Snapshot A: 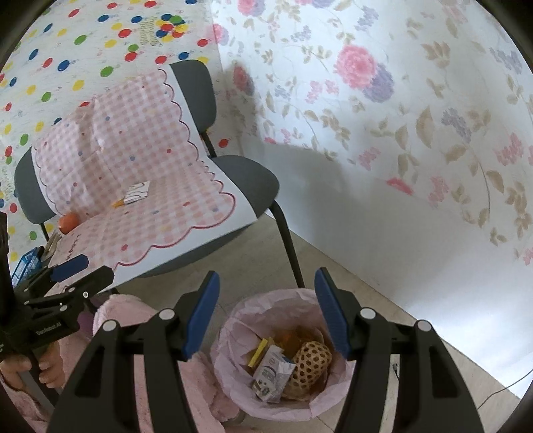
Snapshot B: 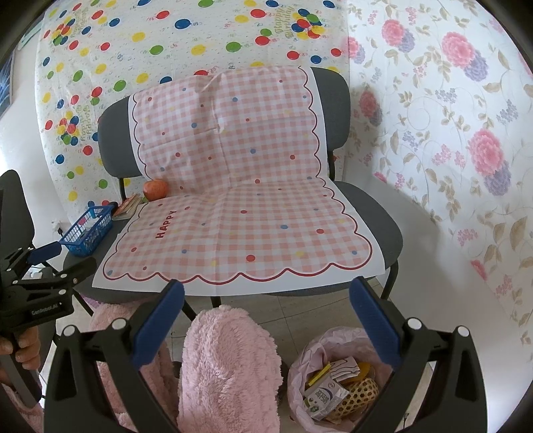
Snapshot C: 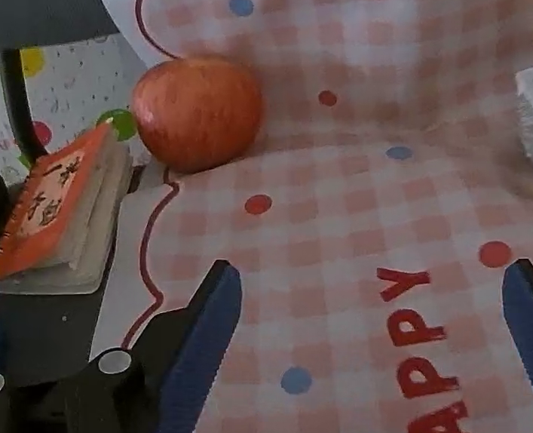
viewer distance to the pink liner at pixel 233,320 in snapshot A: 15 inches
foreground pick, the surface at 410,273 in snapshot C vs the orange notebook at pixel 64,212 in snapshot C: the surface at 410,273 in snapshot C
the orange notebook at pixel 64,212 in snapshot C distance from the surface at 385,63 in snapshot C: 8 inches
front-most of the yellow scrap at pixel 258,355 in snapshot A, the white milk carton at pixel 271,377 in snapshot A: the white milk carton
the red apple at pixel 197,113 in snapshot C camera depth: 10 inches
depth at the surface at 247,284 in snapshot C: 8 inches
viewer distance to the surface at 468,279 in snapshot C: 7 inches
